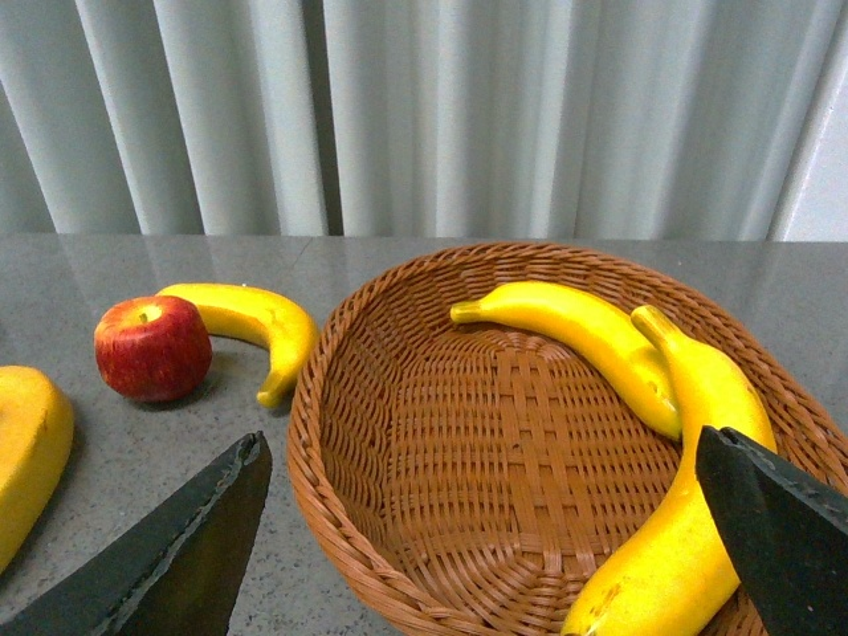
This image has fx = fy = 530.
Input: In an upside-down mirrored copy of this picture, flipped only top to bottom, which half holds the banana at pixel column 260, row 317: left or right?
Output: Left
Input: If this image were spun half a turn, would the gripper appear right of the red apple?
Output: No
